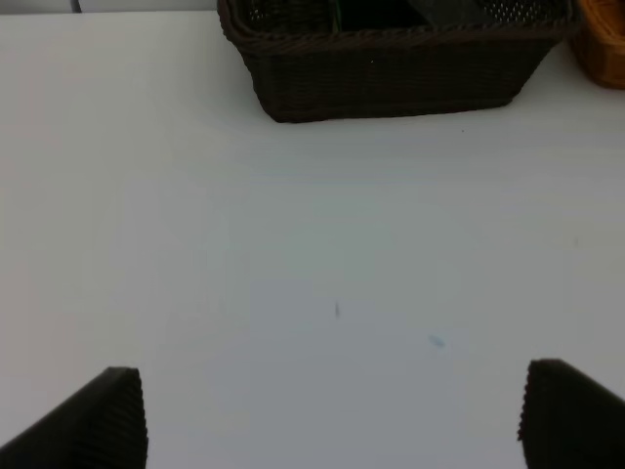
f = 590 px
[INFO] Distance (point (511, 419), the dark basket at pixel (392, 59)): 11.1 inches
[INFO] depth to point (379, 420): 15.2 inches
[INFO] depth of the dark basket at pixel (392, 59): 18.7 inches
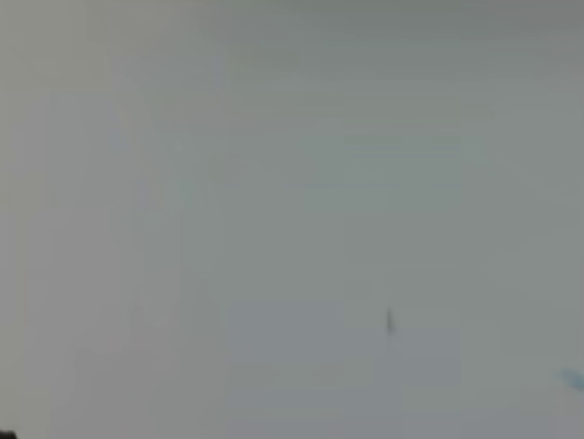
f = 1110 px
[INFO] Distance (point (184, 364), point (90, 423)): 1.5 inches
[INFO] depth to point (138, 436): 15.9 inches
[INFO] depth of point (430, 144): 18.9 inches
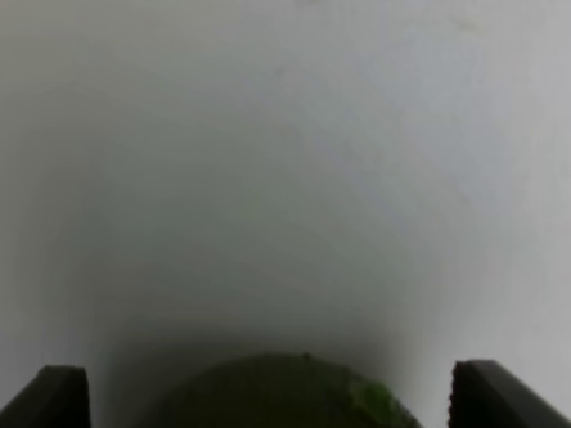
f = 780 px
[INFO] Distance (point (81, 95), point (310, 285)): 2.0 inches
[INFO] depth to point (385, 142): 5.2 inches
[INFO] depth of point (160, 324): 5.6 inches
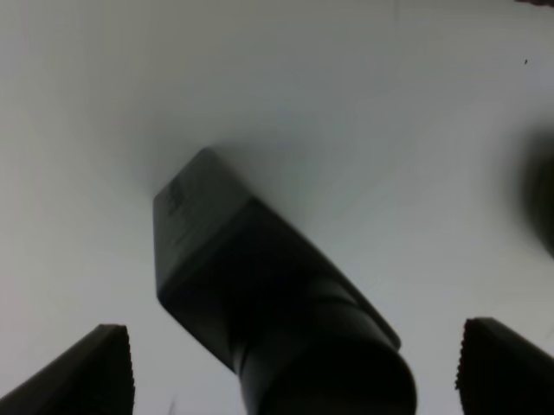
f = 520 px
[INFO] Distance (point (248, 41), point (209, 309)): 5.1 inches
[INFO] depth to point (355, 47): 9.0 inches
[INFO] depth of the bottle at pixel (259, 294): 5.0 inches
